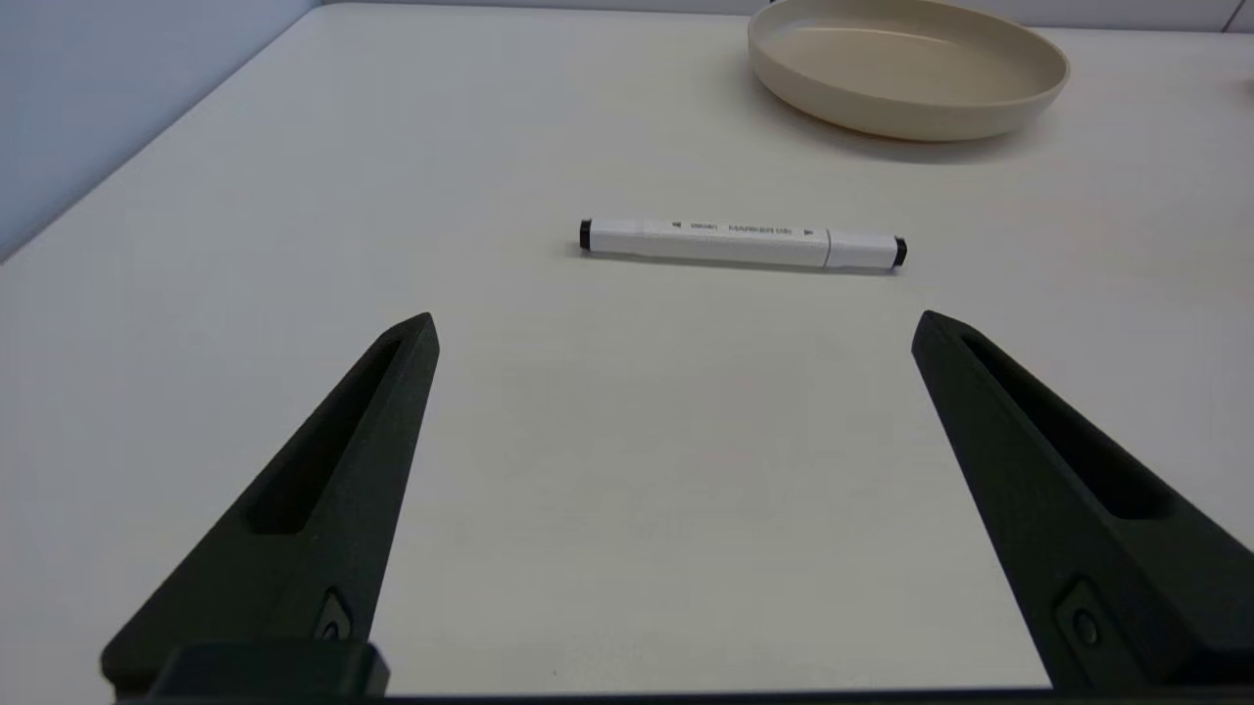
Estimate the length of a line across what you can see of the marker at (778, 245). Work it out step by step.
Physical size ≈ 15.1 cm
Edges: (580, 231), (905, 254)
Apparent size = √((905 - 580)² + (254 - 231)²) = 326 px
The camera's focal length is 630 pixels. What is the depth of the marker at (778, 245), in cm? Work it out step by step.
Depth = focal length · physical size / apparent size = 630 · 15.1 / 326 = 29.2 cm
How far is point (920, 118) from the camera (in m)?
0.37
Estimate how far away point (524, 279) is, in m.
0.29
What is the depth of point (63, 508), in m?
0.20
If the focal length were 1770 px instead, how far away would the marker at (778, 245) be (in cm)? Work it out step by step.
Depth = focal length · physical size / apparent size = 1770 · 15.1 / 326 = 82.0 cm
